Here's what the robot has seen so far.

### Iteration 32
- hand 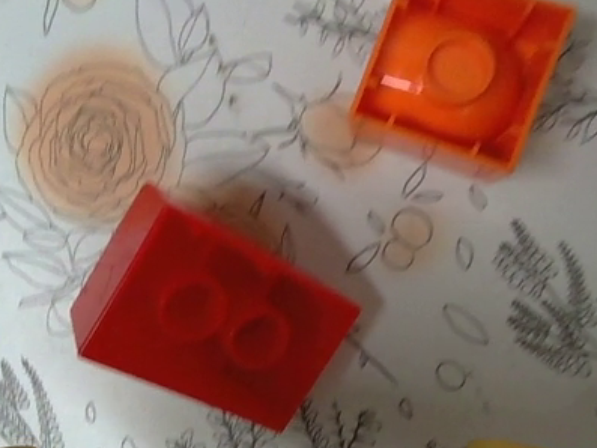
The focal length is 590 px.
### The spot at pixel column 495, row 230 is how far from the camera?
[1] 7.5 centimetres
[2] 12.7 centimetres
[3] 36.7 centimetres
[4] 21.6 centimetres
2

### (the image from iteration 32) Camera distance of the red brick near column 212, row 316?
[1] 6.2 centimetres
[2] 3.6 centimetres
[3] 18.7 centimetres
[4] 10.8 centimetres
4


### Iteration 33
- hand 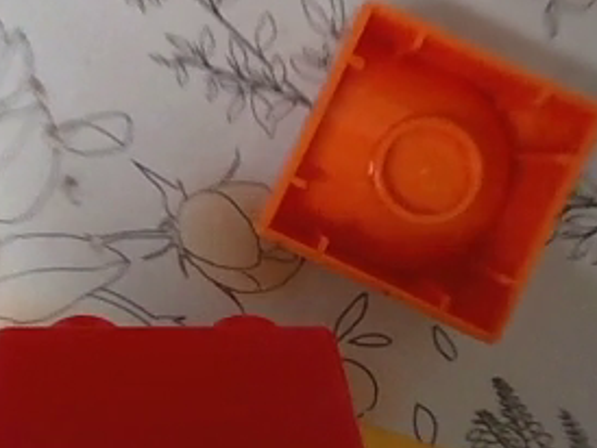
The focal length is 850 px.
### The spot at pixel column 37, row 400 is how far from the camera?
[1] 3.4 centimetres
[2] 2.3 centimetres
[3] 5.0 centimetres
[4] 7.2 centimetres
4

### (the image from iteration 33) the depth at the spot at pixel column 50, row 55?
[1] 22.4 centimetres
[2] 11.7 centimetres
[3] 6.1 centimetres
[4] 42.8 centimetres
2

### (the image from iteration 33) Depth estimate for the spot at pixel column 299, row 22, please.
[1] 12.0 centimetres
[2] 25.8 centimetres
1


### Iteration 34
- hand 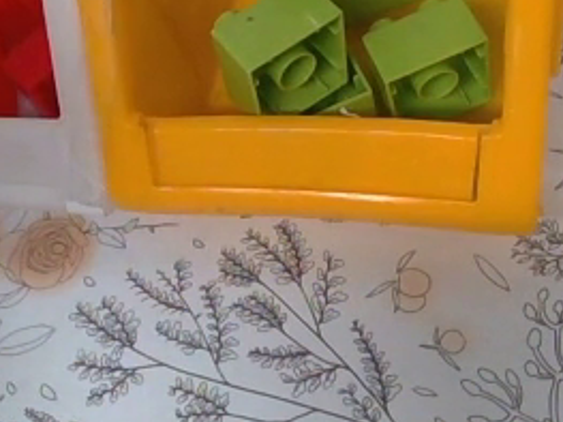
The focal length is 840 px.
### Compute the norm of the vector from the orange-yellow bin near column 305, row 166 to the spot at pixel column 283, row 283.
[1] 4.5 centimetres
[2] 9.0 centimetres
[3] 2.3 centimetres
1

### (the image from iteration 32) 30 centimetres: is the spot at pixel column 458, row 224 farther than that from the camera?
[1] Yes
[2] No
2

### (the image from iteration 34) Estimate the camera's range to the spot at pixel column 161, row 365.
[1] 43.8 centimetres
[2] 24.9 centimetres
2

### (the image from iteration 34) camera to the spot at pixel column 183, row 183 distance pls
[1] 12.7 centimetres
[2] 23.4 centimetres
2

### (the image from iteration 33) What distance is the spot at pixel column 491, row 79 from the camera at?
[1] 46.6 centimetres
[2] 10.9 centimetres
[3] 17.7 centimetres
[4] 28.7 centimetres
2

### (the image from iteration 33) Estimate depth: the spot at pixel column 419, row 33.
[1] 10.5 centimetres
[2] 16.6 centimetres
1

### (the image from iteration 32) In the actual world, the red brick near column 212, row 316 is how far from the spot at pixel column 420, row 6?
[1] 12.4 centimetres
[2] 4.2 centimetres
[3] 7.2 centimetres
3

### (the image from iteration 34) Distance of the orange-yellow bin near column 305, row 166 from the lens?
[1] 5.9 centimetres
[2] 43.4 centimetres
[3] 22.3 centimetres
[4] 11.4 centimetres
3

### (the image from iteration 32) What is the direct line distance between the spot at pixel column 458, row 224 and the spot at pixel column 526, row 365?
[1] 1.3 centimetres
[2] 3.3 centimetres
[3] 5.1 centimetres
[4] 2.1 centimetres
2

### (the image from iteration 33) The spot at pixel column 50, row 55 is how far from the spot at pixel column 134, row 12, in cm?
1.3 centimetres

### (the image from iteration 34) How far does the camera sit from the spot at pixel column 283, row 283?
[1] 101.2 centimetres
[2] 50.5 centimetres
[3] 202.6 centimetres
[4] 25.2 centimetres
4

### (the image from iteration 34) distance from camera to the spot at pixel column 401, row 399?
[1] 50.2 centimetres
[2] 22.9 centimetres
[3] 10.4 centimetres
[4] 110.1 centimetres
2

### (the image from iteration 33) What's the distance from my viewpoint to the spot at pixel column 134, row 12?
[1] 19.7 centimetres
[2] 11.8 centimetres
2

